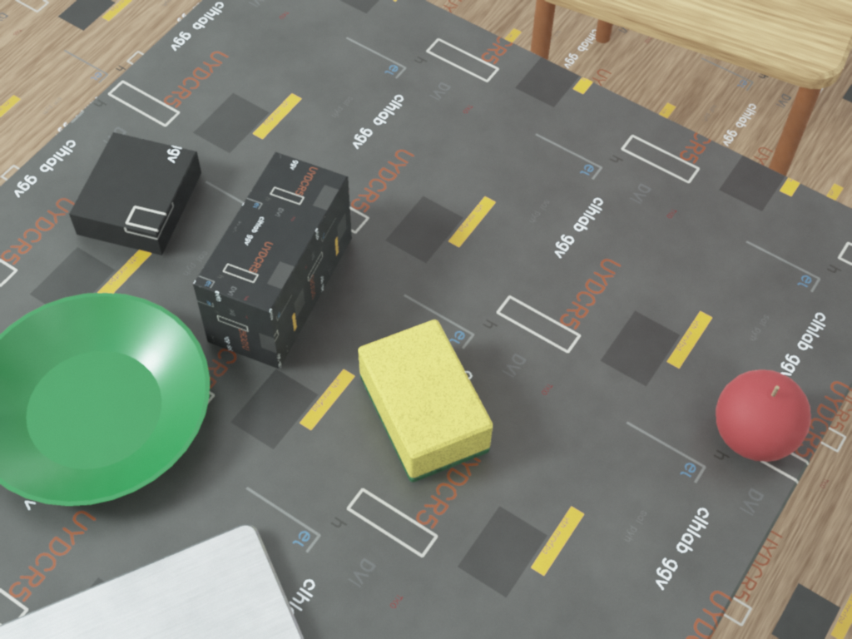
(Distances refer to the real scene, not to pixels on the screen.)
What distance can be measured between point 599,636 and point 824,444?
1193 mm

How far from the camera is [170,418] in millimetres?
853

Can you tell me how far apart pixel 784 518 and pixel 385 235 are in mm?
1079

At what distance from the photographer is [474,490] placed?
0.837 m

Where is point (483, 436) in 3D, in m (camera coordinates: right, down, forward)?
(0.038, 0.076, 0.826)

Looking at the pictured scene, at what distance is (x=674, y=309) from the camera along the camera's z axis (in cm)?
91.6

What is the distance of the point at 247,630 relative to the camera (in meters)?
0.773

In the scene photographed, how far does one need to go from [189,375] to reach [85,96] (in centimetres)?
149.0

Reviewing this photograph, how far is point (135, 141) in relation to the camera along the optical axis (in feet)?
3.139

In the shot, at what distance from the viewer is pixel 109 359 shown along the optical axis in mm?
882

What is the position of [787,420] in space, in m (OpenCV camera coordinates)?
(0.231, 0.065, 0.810)

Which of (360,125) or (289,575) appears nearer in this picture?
(289,575)

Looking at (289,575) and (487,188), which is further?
(487,188)

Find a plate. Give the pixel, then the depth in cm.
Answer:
(96, 398), 86.5 cm

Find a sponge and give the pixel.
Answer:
(424, 400)

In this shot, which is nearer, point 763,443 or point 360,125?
point 763,443

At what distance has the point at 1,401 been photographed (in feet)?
2.800

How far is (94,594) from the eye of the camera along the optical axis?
0.783 m

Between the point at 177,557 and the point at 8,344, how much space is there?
0.198 metres
